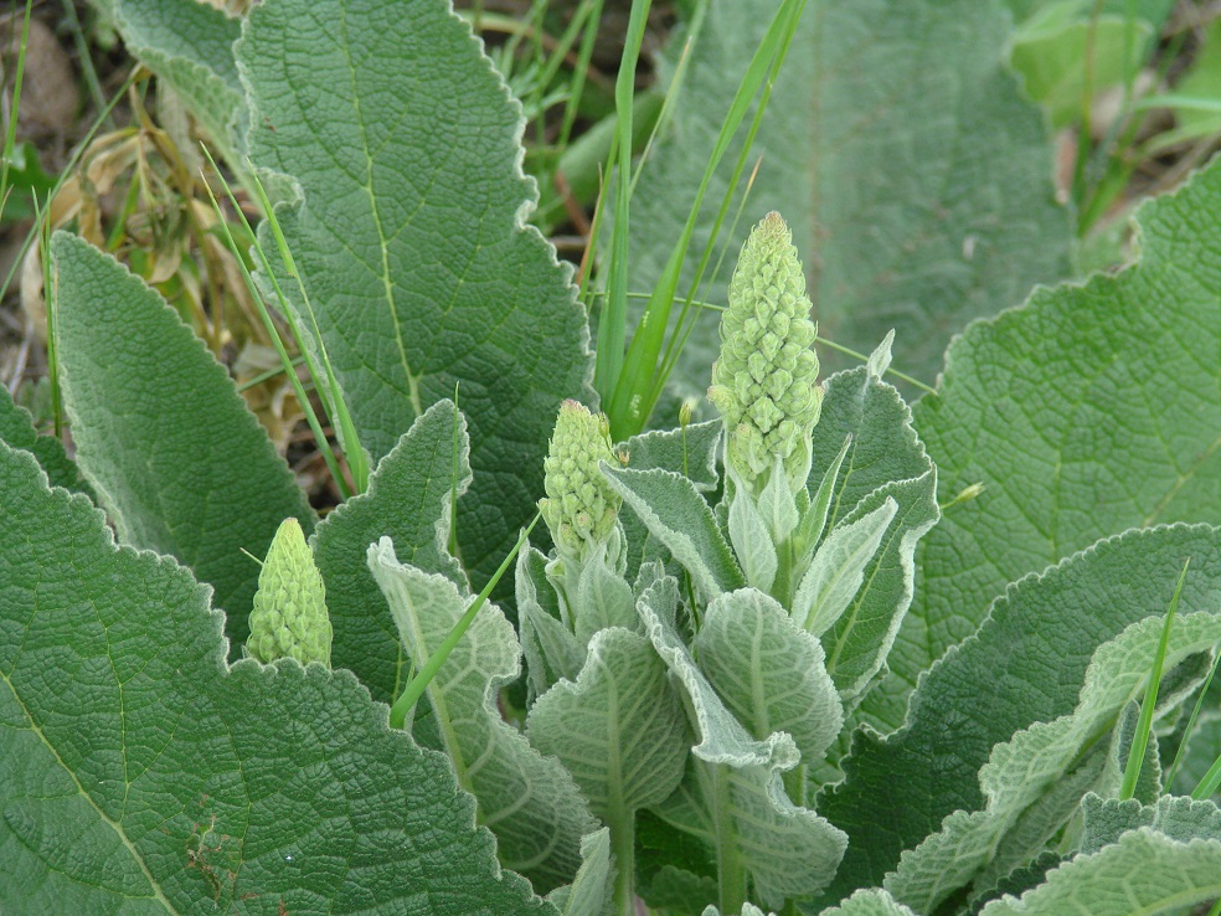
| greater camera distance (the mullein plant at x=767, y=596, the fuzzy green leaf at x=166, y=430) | The fuzzy green leaf. |
